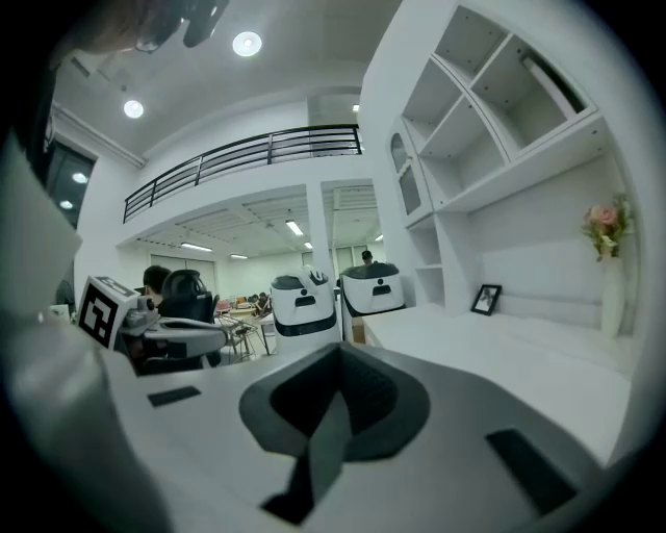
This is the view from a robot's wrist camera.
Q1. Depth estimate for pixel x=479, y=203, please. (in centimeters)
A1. around 53.1 cm

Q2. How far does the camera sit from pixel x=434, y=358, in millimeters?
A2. around 370 mm

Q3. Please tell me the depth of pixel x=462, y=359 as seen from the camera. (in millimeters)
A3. around 323 mm

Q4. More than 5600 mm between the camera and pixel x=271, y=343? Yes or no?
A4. no

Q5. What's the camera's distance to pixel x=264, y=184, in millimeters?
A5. around 2080 mm

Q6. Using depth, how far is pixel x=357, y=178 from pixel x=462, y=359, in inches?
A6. around 94.4 in

